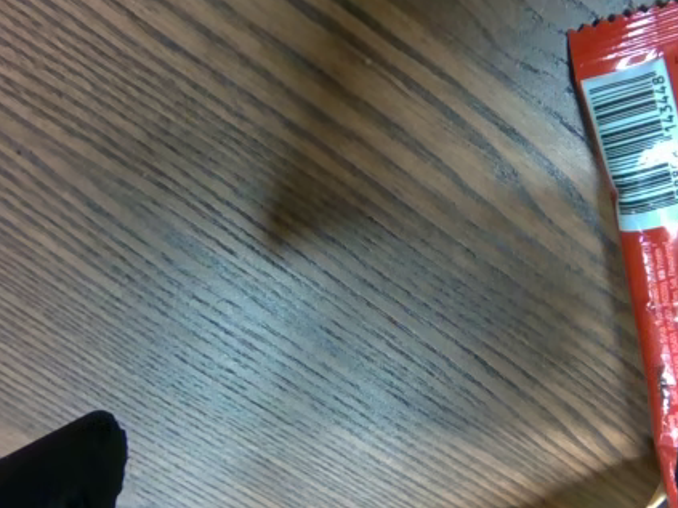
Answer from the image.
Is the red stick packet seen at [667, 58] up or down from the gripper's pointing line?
To aim directly at the red stick packet seen at [667, 58], the end effector must shift, in its own frame, up.
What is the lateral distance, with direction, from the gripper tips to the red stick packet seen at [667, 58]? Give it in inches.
Just about 2.1 inches to the right.
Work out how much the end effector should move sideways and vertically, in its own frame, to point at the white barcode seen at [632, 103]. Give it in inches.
The sideways and vertical offset from the gripper's axis to the white barcode seen at [632, 103] is 1.9 inches to the right and 2.2 inches up.
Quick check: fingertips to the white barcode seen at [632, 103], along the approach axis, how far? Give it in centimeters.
The white barcode seen at [632, 103] is 3.6 centimeters ahead.
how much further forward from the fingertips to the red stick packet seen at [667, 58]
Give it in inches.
Close to 1.4 inches.
